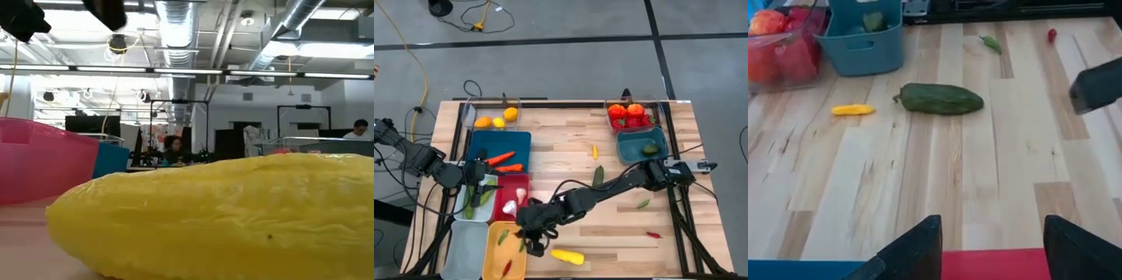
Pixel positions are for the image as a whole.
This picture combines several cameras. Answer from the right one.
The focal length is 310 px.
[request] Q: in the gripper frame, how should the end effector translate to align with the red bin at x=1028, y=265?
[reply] 1.8 inches to the right, 4.4 inches down
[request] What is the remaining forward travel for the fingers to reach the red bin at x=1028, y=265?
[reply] about 5.3 inches
